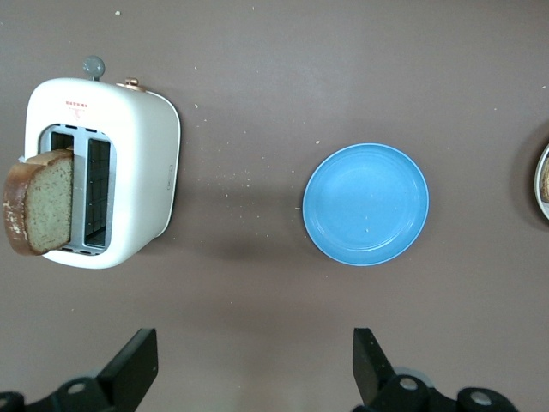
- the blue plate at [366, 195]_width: 20 centimetres
